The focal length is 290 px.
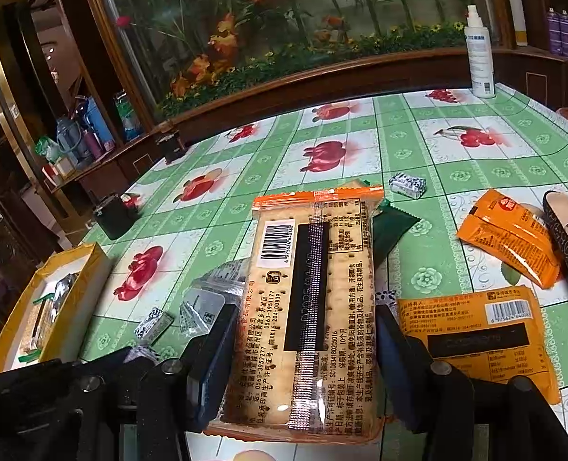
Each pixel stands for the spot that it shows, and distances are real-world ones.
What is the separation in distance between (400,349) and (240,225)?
253mm

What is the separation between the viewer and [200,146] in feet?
2.109

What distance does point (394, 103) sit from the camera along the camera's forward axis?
0.458m

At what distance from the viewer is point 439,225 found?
21.8cm

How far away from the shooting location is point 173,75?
4.050 ft

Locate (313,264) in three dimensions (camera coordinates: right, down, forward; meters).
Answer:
(0.012, 0.014, 0.118)

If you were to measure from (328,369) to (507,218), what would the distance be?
0.180 meters

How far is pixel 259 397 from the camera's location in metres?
0.090

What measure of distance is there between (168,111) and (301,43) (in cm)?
74.8

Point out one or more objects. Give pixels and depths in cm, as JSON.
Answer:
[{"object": "spray bottle", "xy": [482, 53], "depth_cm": 34.0}, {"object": "box", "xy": [87, 267], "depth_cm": 29.9}]

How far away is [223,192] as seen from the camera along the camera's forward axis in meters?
0.398

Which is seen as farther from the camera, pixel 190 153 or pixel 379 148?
pixel 190 153

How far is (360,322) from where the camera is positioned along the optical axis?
0.322 feet

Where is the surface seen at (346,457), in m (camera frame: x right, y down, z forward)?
(0.030, 0.119, 0.116)

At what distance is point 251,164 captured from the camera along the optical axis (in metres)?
0.440

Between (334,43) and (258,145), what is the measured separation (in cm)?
87.3

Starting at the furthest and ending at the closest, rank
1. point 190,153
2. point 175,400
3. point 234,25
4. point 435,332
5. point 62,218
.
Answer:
point 62,218 → point 234,25 → point 190,153 → point 435,332 → point 175,400

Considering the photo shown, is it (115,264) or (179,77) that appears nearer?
(115,264)
